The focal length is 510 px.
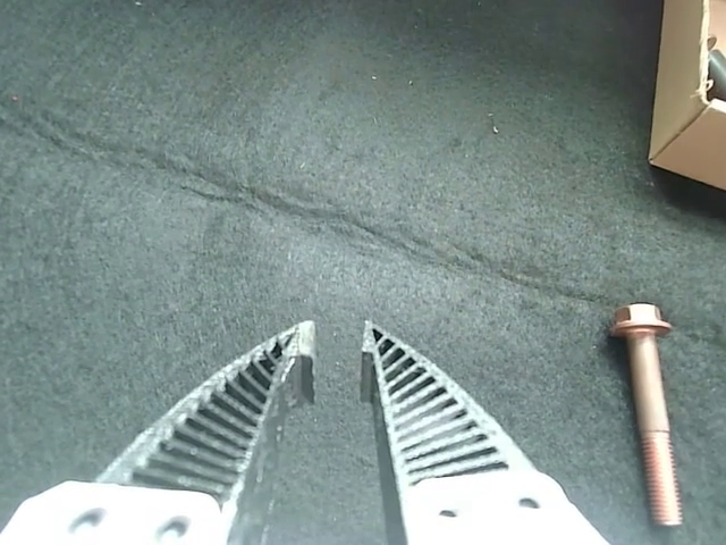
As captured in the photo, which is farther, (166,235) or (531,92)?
(531,92)

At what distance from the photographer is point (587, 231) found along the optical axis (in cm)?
21.6

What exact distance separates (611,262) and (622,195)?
0.04 m

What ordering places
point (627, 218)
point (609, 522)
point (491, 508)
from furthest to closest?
point (627, 218) > point (609, 522) > point (491, 508)

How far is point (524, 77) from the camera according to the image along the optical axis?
0.826 ft

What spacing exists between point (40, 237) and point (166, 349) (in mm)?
61

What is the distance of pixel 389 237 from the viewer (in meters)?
0.20

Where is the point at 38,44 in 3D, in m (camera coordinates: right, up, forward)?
(-0.133, 0.093, 0.218)

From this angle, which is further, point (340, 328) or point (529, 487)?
point (340, 328)

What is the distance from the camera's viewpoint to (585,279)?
205 mm

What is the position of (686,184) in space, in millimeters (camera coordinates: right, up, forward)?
(152, 37, 235)

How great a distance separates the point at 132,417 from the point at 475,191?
0.15m

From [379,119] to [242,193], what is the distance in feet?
0.23

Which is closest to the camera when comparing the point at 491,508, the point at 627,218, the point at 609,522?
the point at 491,508

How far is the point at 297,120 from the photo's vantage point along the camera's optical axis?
0.22m

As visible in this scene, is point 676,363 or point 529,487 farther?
point 676,363

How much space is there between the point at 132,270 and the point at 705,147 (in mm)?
235

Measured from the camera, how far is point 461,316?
0.623ft

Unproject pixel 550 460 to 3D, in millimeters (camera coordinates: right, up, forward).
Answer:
(65, -64, 171)

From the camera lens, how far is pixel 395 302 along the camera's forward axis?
7.41 inches

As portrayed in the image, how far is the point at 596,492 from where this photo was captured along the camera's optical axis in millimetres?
168

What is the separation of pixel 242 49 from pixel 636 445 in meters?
0.22

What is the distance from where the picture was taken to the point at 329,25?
0.817ft
